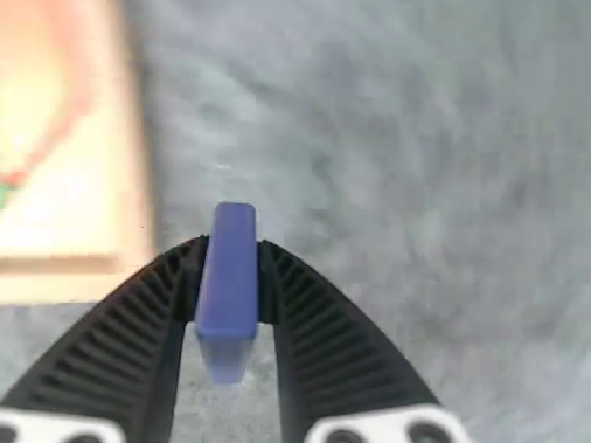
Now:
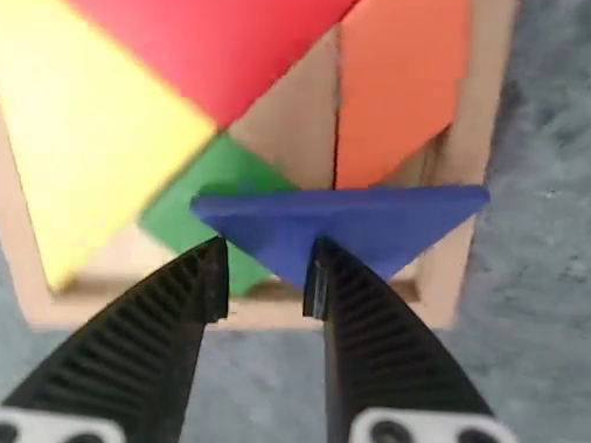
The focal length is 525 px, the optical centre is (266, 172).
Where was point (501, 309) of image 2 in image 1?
hidden
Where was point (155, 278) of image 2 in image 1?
on the gripper
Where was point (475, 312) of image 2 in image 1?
hidden
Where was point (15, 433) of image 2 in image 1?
on the gripper
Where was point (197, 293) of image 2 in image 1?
on the gripper
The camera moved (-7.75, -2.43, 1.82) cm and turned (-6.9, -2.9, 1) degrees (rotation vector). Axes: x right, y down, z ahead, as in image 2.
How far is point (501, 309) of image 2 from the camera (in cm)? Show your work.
In image 1: hidden, so can't triangulate
Depth by eye ≈ 14.9 cm
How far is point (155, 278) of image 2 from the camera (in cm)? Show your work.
In image 1: it moves with the camera, so can't triangulate
Depth by eye ≈ 10.9 cm
